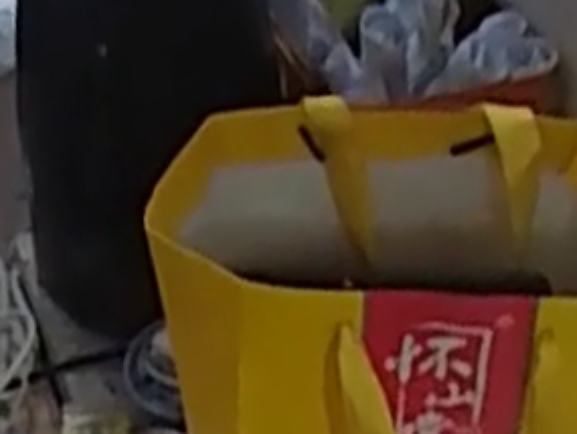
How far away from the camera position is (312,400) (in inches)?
24.33

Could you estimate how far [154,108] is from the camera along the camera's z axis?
786 mm

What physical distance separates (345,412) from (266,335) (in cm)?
5.1

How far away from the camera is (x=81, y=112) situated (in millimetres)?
796

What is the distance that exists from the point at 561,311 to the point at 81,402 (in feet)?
1.07

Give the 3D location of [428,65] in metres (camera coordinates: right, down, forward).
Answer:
(0.076, -0.083, 0.835)

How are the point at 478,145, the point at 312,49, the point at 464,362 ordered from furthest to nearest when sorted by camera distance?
the point at 312,49 → the point at 478,145 → the point at 464,362

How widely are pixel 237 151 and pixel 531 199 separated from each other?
0.14 meters

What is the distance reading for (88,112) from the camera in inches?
31.16

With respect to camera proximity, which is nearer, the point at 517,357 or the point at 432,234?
the point at 517,357

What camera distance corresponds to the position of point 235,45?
80.1 centimetres

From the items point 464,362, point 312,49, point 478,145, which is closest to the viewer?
point 464,362

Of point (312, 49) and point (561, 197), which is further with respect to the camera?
point (312, 49)

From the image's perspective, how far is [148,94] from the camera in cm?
78.2

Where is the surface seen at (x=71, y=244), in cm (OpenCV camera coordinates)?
(-12.3, 1.5, 84.9)

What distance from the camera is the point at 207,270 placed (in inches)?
24.04

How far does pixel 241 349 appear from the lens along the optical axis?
608 mm

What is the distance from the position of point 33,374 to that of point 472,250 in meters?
0.27

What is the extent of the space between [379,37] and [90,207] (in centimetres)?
18.2

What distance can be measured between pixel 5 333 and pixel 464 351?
0.40 meters

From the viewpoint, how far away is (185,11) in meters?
0.76

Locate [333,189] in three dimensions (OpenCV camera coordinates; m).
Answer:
(0.021, -0.013, 0.717)

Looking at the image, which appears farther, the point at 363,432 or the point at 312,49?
the point at 312,49
